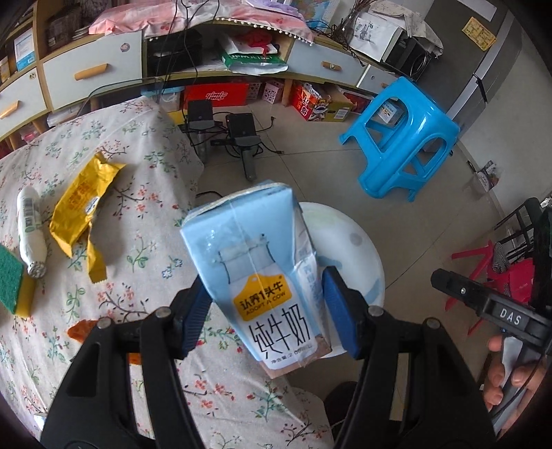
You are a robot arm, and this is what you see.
Question: At what distance from the camera does the milk carton at (257, 273) appear? Give it in m. Roughly is fine.
Answer: Depth: 0.09 metres.

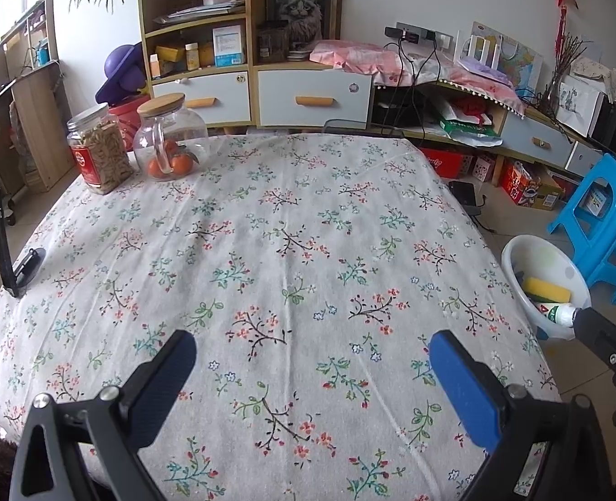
Question: At what distance from the camera does the flowery tablecloth at (276, 250) appear? Give it in m. Roughly is fine.
Answer: Depth: 0.31 metres.

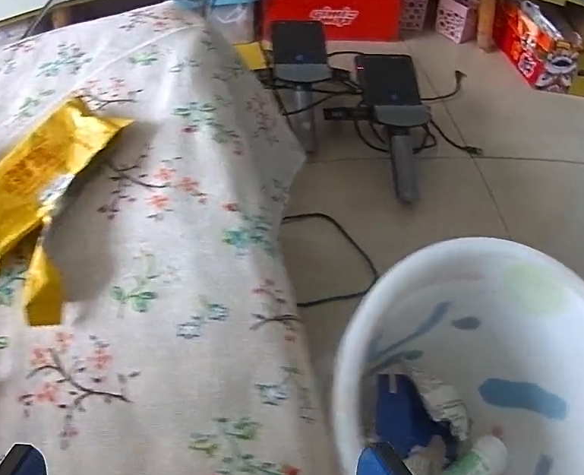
Question: At what distance from the camera does pixel (493, 207) appear? Give it in m. Roughly is fine.
Answer: Depth: 0.69 metres.

